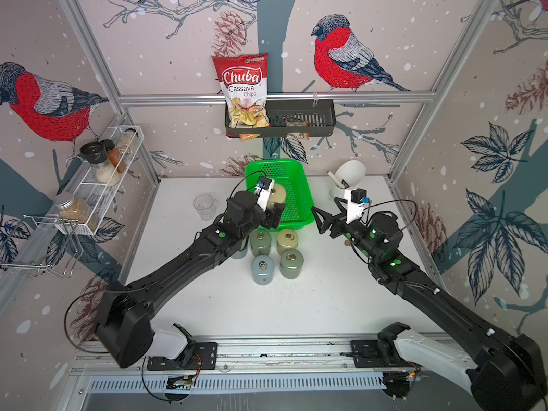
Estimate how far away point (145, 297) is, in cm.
43.6
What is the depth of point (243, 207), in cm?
56.9
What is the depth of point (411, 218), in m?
1.134
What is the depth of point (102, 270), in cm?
87.5
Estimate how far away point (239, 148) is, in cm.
115.7
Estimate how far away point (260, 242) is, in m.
0.910
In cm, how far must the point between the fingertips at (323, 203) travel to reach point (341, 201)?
5.6
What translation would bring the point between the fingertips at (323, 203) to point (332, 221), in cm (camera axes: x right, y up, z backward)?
0.3, -4.5, 8.6
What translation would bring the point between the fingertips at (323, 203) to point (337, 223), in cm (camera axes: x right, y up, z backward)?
1.5, -4.9, 9.6
